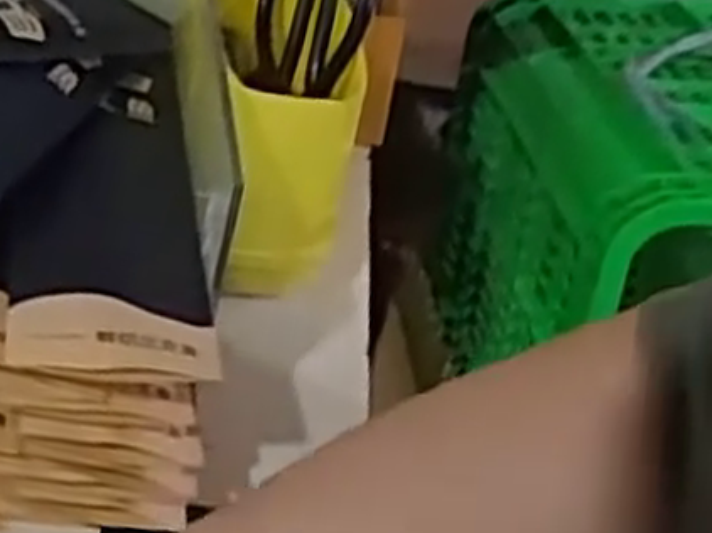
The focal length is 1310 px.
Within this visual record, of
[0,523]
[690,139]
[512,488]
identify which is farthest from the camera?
[690,139]

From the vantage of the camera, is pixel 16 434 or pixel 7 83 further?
pixel 7 83

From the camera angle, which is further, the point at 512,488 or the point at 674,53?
the point at 674,53

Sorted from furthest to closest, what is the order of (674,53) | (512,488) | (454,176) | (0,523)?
(454,176), (674,53), (0,523), (512,488)

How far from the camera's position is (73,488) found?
0.475 m

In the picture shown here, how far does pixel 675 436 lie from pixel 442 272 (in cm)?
66.5

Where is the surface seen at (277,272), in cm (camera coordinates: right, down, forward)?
(-3.5, 0.3, 59.0)

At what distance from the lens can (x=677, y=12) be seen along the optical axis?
96.6cm

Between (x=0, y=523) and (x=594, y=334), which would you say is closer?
(x=594, y=334)

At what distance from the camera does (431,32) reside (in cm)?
105.5

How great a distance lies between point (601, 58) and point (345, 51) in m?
0.330

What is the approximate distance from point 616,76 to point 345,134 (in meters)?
0.345

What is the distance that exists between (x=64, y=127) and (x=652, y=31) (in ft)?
1.743

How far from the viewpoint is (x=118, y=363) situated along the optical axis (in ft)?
1.441

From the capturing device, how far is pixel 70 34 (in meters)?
0.553

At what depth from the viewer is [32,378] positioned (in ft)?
1.452

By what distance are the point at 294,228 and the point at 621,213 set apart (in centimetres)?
21.9

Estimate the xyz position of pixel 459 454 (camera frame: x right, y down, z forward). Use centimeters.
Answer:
(3.0, 5.5, 38.7)

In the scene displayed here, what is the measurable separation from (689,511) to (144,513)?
21.7cm

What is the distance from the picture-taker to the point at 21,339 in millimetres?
430

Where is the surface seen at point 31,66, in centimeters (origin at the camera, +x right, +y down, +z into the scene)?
(-13.3, -8.2, 52.7)

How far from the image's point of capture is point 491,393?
1.324 ft

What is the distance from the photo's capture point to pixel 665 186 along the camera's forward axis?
706mm
